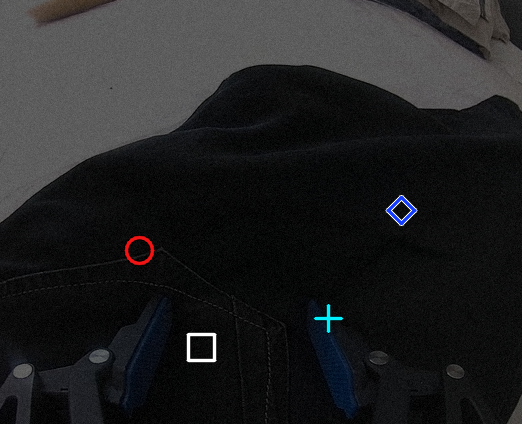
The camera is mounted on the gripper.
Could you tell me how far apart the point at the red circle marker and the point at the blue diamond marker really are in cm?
12.7 centimeters

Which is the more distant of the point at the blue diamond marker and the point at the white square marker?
The point at the blue diamond marker

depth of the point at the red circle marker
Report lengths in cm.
10.9 centimeters

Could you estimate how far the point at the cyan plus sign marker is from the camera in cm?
9.6 centimeters

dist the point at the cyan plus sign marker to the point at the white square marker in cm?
5.5 centimeters

